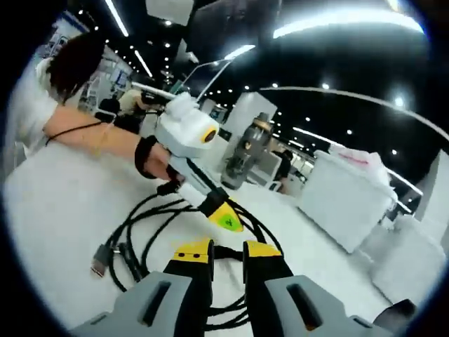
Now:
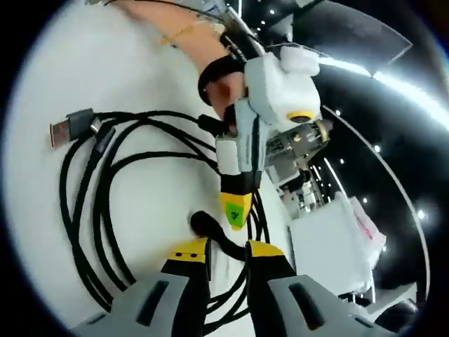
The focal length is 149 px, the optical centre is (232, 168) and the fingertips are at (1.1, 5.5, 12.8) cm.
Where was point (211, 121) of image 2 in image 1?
[165, 186]
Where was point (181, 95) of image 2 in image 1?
[139, 183]
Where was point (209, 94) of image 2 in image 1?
[150, 171]
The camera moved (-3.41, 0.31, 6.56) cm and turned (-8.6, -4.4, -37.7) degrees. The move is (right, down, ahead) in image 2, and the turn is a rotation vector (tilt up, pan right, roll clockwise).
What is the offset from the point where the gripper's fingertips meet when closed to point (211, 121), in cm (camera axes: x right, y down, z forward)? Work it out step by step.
Same point in image 1: (165, 186)
Lens distortion: too large to triangulate
Estimated depth ~ 15.5 cm
Right of the camera ~ -2.3 cm
Down from the camera ~ -5.2 cm
Offset = (right, down, depth) - fingertips = (-2.3, -5.2, 15.5) - (1.1, 5.5, 12.8) = (-3.4, -10.7, 2.7) cm
Is that point where the fingertips would close? no
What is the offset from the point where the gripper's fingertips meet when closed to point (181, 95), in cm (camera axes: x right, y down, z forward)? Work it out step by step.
Same point in image 1: (139, 183)
Lens distortion: too large to triangulate
Estimated depth ~ 18.8 cm
Right of the camera ~ -7.4 cm
Down from the camera ~ -10.7 cm
Offset = (right, down, depth) - fingertips = (-7.4, -10.7, 18.8) - (1.1, 5.5, 12.8) = (-8.5, -16.2, 6.0) cm
Is that point where the fingertips would close? no
